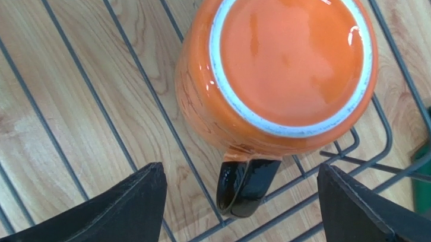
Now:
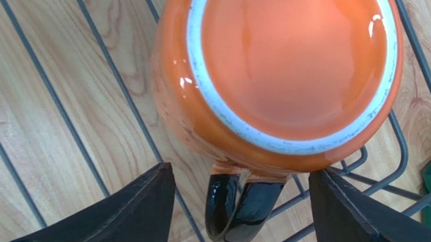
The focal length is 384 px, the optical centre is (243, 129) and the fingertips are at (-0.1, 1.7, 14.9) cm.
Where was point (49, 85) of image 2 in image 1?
[90, 86]
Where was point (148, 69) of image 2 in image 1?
[171, 72]
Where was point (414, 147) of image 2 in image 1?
[404, 136]
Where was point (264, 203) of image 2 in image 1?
[265, 179]
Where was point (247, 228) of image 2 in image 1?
[250, 202]
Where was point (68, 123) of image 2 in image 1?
[106, 117]
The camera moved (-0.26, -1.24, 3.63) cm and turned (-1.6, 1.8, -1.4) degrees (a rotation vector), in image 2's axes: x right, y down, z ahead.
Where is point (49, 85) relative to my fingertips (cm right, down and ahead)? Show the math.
Same point in image 1: (90, 86)
Lens distortion: small
With the camera's turn undone = (90, 86) rotated by (1.6, -1.8, 1.4) degrees = (76, 71)
Shift in x = 76 - 49 = 27 px
Pixels from centre = 76 - 243 = -167 px
Depth = (focal length * move right - pixels from centre * move ahead) / shift = (384 * (-0.26) - (-167) * 3.63) / 27 = (-99.84 - (-606.21)) / 27 = 506.37 / 27 = 18.8 cm
Right of the camera = (x - centre x) * depth / focal length = (49 - 243) * 18.8 / 384 = -9.5 cm
Down from the camera = (y - centre y) * depth / focal length = (85 - 129) * 18.8 / 384 = -2.2 cm
Offset = (right, down, depth) - fingertips = (-9.5, -2.2, 18.8) - (-0.1, 1.7, 14.9) = (-9.4, -3.9, 3.9) cm
If I closed now, would that point be between the fingertips? no
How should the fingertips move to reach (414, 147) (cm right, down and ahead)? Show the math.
Same point in image 1: (404, 136)
Lens distortion: small
With the camera's turn undone = (404, 136) rotated by (1.6, -1.8, 1.4) degrees = (390, 129)
Shift in x = 390 - 414 = -24 px
Pixels from centre = 390 - 243 = 147 px
Depth = (focal length * move right - pixels from centre * move ahead) / shift = (384 * (-0.26) - 147 * 3.63) / (-24) = (-99.84 - 533.61) / (-24) = -633.45 / (-24) = 26.4 cm
Right of the camera = (x - centre x) * depth / focal length = (414 - 243) * 26.4 / 384 = 11.8 cm
Down from the camera = (y - centre y) * depth / focal length = (147 - 129) * 26.4 / 384 = 1.2 cm
Offset = (right, down, depth) - fingertips = (11.8, 1.2, 26.4) - (-0.1, 1.7, 14.9) = (11.9, -0.5, 11.5) cm
If I closed now, would that point be between the fingertips? no
